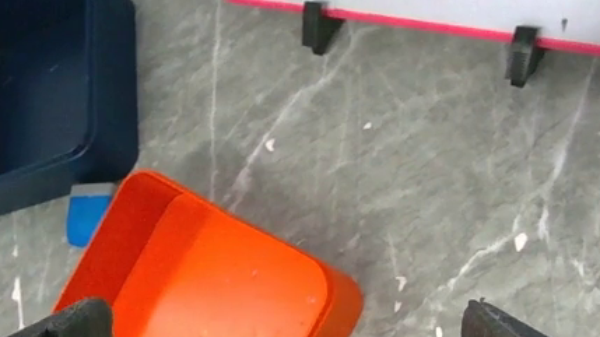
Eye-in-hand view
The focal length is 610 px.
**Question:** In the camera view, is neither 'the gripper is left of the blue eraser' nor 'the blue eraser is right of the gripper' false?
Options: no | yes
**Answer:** no

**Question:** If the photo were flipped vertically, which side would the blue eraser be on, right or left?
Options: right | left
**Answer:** left

